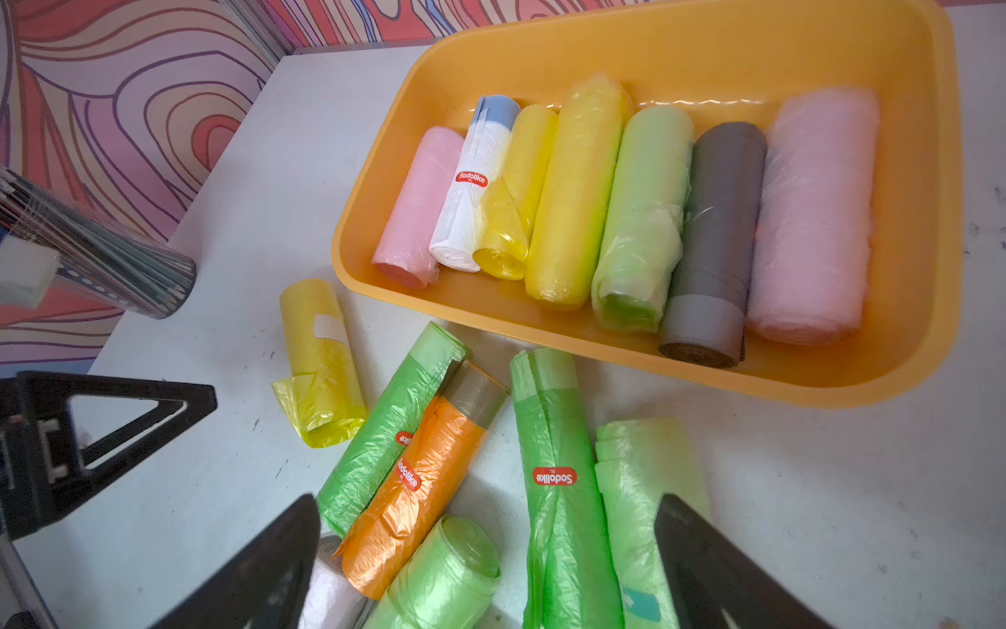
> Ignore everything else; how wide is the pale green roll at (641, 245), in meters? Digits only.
0.046
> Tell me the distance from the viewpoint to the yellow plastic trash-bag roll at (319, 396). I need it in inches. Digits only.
10.7
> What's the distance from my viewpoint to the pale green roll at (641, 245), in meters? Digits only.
0.214
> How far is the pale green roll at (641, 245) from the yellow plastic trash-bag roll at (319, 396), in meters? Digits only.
0.249
